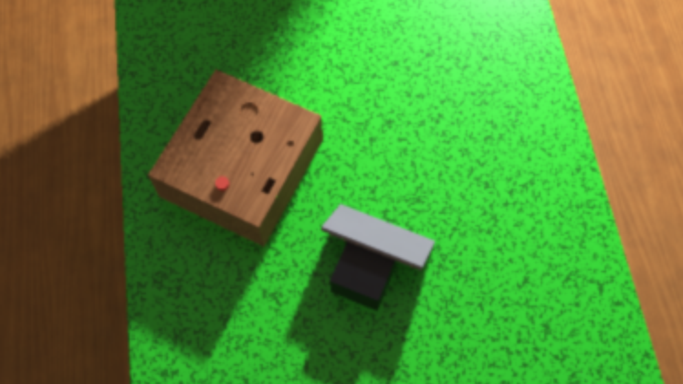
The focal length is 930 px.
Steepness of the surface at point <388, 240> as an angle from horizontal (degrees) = 45 degrees
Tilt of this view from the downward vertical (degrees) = 22 degrees
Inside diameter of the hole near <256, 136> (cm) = 2 centimeters
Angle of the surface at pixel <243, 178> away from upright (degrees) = 90 degrees
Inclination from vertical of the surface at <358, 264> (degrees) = 90 degrees
